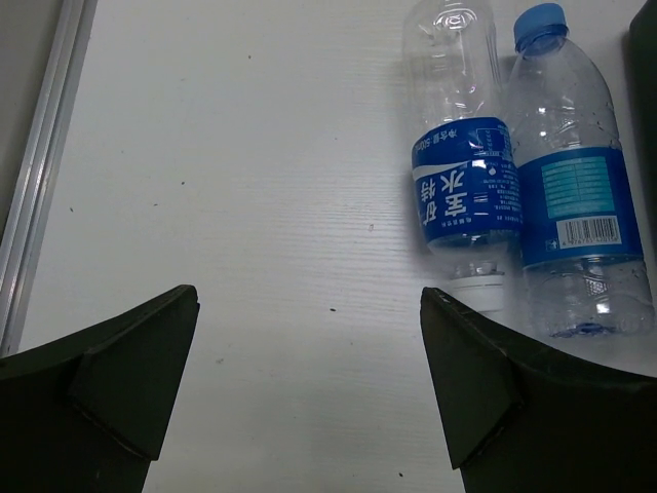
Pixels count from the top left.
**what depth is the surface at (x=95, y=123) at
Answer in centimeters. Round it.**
34 cm

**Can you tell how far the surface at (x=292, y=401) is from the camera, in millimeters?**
272 mm

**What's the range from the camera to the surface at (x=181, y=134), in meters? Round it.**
0.32 m

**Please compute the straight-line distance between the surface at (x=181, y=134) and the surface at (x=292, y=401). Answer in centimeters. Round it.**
22 cm

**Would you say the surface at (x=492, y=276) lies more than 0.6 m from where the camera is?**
no

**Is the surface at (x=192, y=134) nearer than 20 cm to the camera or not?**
no

